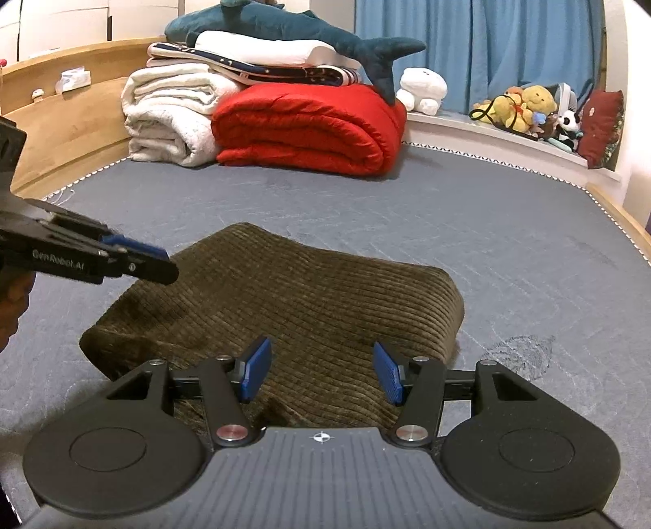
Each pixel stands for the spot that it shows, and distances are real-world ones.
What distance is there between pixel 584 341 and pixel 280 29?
1181mm

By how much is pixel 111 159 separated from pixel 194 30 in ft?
2.182

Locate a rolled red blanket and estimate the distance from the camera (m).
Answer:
(309, 126), 0.747 m

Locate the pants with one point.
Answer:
(293, 301)

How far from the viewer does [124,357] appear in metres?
0.182

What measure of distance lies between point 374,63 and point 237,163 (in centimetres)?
53.5

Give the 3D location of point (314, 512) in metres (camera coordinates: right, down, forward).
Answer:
(-0.002, 0.037, 0.038)

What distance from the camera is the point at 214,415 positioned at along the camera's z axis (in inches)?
2.52

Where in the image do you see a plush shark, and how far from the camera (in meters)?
[284, 24], 0.793 meters

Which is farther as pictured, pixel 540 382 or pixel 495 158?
pixel 495 158

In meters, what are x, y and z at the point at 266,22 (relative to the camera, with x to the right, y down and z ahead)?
(-0.213, -0.903, 0.807)

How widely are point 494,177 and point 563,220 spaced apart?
320mm

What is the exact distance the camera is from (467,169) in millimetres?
936

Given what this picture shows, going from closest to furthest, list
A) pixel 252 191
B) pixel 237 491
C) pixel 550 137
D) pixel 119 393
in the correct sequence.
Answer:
pixel 237 491 → pixel 119 393 → pixel 252 191 → pixel 550 137

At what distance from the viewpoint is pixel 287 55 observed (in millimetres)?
752

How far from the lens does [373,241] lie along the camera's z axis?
517mm

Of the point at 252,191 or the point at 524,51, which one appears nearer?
the point at 252,191

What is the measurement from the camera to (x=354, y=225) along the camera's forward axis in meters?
0.565

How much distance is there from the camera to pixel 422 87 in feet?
3.521

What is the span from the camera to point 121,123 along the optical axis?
3.341ft
